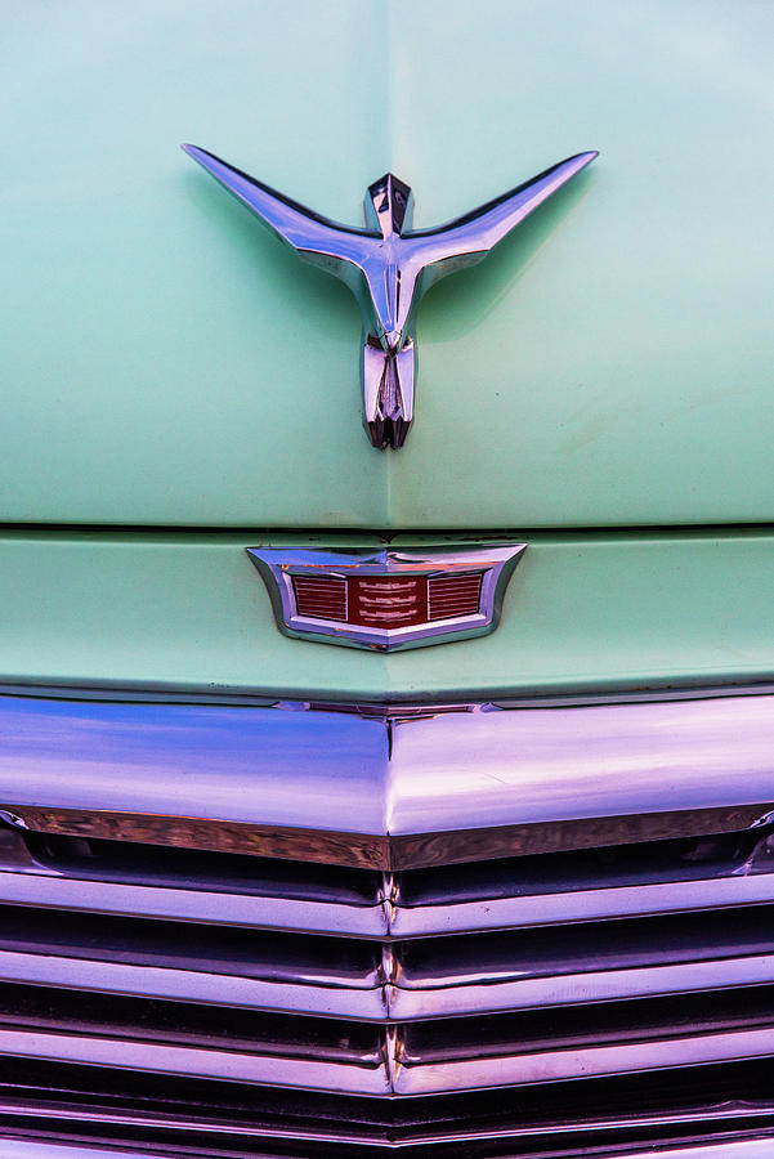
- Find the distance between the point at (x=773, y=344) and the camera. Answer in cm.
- About 99.1 cm.
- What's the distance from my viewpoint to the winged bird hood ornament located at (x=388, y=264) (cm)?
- Roughly 94.9 cm.
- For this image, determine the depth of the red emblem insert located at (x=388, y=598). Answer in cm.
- Close to 97.7 cm.
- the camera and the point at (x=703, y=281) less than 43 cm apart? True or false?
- False.
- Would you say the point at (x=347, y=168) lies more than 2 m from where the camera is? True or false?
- False.
